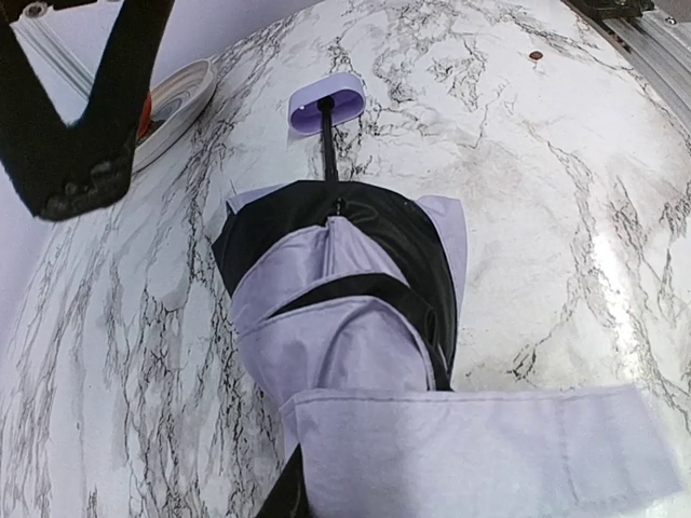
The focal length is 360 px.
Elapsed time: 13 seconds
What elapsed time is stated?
13 seconds

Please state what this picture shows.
The picture shows a loosely gathered lavender and black folding umbrella lying on a white marble-patterned surface, with dark gripper parts visible at the edge of the view.

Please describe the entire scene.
A lavender folding umbrella with black inner fabric lies loosely gathered on a white surface with dark marble-like veining, its lavender handle pointing toward the top of the image. A pale, shallow dish containing something reddish-orange is partly hidden behind a dark gripper part at the upper left. A metallic rail or frame is visible at the upper right.

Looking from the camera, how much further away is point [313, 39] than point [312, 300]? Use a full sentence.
The range offset of point [313, 39] beyond point [312, 300] is 0.249 m.

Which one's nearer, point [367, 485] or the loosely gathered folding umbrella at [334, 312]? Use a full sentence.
Of point [367, 485] and the loosely gathered folding umbrella at [334, 312], the one in front from the camera's view is point [367, 485].

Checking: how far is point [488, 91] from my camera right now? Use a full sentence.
Along the camera's viewing axis, point [488, 91] is 0.197 m out.

